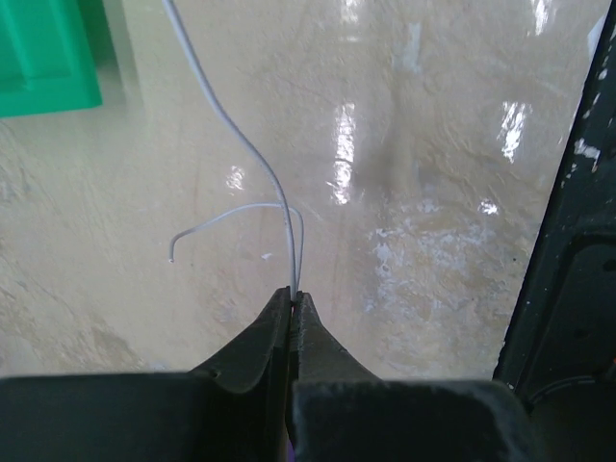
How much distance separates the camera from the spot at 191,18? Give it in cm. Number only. 17.8
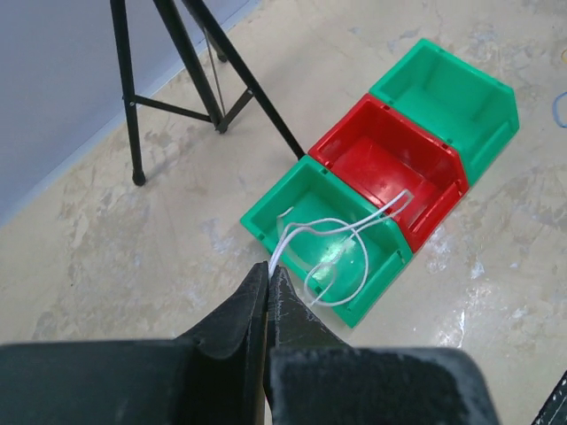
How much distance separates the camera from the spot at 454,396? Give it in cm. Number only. 3.1
